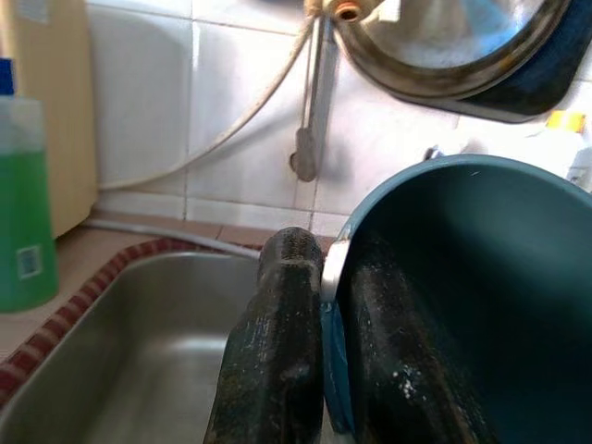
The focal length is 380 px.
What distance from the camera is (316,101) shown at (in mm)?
508

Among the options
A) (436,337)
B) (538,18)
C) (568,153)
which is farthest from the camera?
(568,153)

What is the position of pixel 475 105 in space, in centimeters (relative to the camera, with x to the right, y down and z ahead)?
(24.0, -15.7, 50.1)

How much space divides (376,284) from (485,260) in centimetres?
7.5

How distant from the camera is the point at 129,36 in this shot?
1.567 feet

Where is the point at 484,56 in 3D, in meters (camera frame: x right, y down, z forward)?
(0.215, -0.191, 0.426)

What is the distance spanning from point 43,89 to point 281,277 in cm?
39.8

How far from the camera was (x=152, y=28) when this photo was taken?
0.477 metres

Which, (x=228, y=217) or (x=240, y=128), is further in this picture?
(x=228, y=217)

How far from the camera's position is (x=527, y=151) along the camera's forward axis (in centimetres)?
49.4

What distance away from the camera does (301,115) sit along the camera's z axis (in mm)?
516

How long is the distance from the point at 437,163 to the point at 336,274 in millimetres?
36

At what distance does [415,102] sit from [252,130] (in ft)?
0.760

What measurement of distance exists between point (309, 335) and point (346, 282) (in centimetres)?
1.8

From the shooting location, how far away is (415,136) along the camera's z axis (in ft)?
1.766

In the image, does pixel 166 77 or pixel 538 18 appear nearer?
pixel 538 18

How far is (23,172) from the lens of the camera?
285 millimetres

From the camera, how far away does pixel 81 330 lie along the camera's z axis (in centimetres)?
32.9

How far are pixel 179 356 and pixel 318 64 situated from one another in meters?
0.424

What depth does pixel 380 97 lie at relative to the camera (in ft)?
1.695

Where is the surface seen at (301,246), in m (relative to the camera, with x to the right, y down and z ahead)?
(0.000, 0.006, 0.081)

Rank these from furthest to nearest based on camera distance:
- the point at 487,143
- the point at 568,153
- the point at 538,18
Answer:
the point at 487,143 → the point at 568,153 → the point at 538,18

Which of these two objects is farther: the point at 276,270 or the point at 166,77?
the point at 166,77
